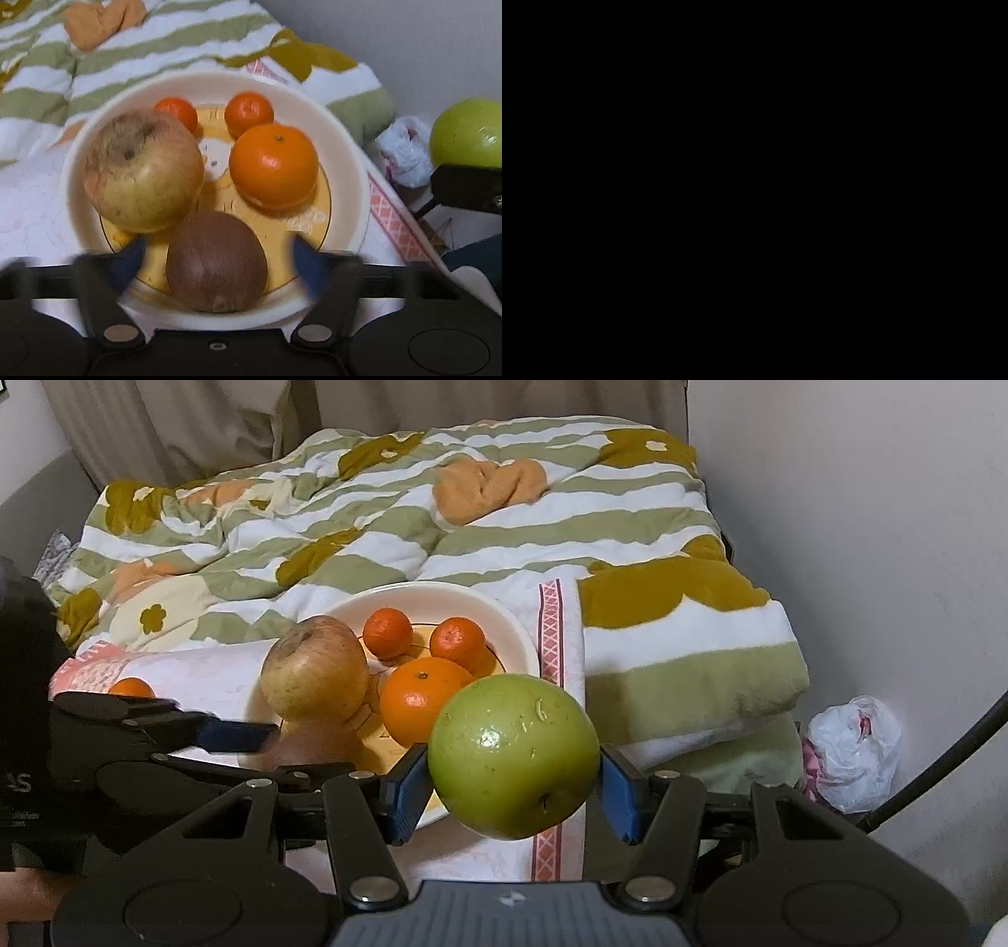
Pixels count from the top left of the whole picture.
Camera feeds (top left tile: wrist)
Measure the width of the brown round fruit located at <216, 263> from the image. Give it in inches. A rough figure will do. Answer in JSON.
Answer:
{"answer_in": 2}
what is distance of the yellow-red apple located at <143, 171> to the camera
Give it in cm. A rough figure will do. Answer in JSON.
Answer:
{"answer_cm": 16}
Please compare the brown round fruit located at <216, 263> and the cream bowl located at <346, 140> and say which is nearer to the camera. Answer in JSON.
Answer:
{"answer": "brown round fruit"}
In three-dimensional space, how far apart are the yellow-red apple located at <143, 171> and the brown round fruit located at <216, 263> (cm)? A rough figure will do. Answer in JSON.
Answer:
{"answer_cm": 6}
